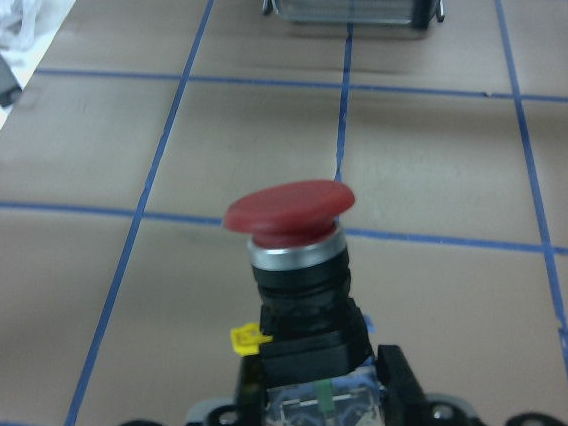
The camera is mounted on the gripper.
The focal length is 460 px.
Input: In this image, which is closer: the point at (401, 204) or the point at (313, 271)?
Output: point at (313, 271)
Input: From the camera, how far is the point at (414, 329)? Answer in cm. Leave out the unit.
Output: 47.9
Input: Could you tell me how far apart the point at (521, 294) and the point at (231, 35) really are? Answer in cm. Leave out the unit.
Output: 55.5
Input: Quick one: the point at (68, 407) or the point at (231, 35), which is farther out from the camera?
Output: point at (231, 35)
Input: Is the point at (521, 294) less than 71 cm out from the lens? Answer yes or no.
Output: Yes
